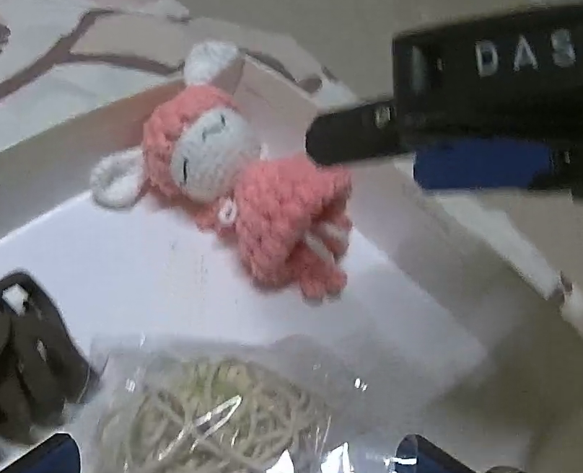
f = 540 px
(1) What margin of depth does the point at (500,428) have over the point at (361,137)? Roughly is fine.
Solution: About 101 mm.
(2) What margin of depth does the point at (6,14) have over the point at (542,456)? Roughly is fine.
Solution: About 92 mm.
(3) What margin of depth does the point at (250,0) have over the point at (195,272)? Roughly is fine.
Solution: About 228 mm.
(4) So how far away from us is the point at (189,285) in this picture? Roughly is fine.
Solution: About 242 mm.
